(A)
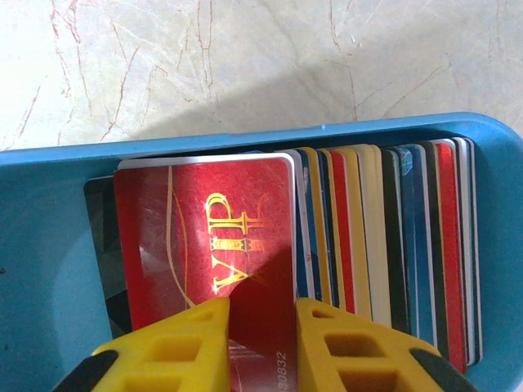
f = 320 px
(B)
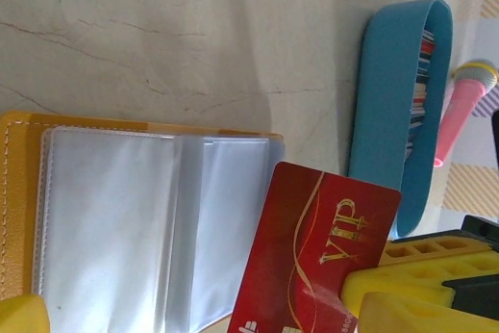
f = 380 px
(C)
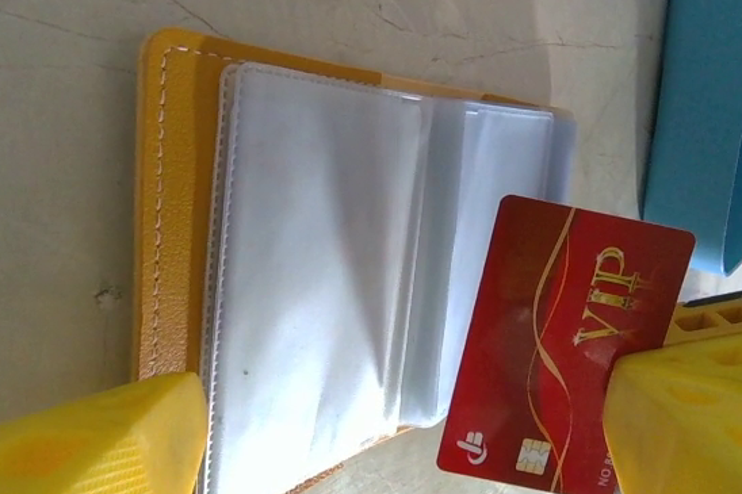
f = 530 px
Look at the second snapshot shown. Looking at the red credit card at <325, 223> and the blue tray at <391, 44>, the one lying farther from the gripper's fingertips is the blue tray.
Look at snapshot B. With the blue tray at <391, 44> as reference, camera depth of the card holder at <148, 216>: closer.
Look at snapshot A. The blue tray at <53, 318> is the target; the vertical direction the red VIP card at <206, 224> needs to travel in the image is down.
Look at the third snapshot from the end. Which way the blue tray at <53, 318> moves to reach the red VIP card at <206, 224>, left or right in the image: right.
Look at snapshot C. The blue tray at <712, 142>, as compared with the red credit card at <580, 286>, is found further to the right in the image.
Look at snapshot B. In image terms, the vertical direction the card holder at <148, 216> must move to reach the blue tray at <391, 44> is up.
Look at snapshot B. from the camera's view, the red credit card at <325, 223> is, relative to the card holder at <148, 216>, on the right.
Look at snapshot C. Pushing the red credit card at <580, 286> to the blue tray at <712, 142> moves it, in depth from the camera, farther
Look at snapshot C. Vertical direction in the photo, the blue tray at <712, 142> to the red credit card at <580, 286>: down.
